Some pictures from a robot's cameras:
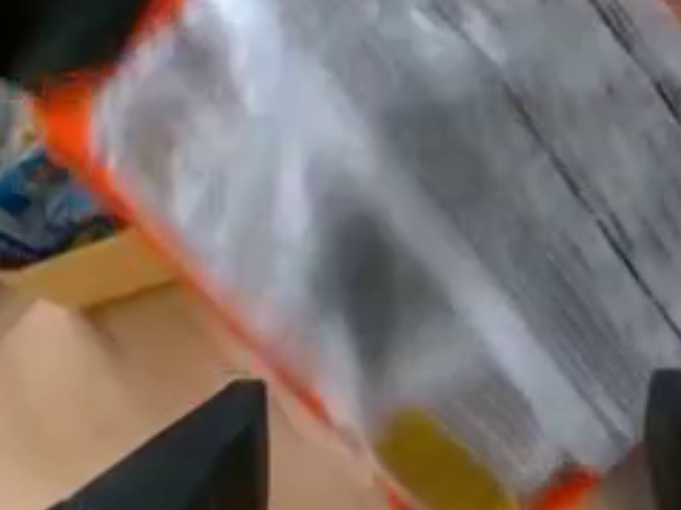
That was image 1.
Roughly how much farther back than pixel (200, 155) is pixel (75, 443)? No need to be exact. 294 millimeters
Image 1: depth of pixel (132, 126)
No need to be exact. 156 millimeters
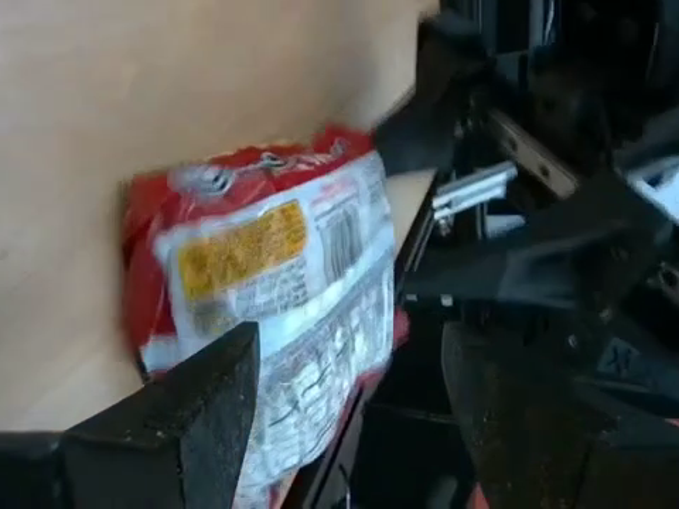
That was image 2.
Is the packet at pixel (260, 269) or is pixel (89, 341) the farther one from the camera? The packet at pixel (260, 269)
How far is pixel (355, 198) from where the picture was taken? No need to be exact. 162 millimeters
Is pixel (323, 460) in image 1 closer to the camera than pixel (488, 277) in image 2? No
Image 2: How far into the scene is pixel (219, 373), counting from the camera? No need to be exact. 75 millimeters
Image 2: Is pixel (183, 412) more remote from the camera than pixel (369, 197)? No
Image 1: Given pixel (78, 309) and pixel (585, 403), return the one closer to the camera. Pixel (585, 403)
